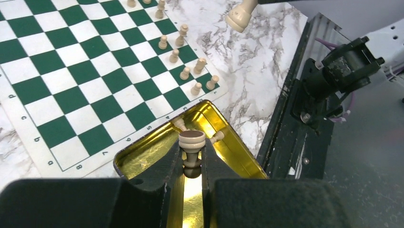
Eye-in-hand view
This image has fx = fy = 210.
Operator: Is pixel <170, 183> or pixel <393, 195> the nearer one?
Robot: pixel <170, 183>
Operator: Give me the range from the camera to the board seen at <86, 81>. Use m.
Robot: about 0.329m
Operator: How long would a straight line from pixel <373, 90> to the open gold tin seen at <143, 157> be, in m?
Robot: about 0.666m
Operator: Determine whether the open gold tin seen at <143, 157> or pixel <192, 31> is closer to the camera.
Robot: the open gold tin seen at <143, 157>
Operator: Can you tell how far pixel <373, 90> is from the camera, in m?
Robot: about 0.595m
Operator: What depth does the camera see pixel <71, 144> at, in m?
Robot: about 0.289m
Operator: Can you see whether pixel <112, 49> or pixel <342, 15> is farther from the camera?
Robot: pixel <342, 15>
